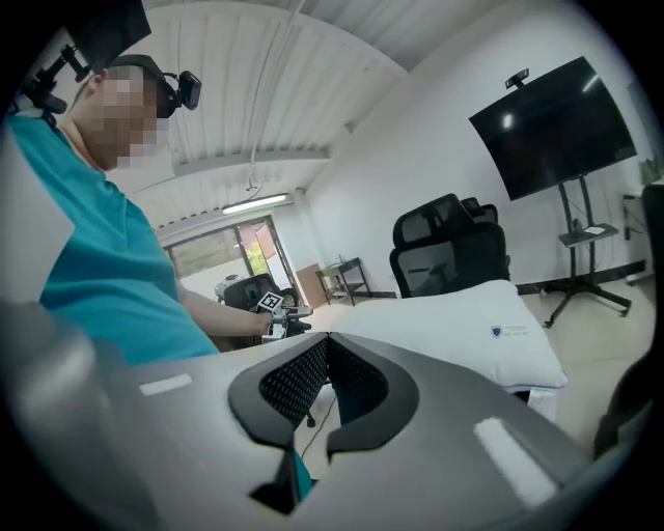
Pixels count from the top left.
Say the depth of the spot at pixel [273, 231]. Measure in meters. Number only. 3.86
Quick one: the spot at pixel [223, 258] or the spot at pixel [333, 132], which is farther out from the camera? spot at pixel [223, 258]
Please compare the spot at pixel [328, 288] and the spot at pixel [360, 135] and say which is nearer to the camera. spot at pixel [360, 135]
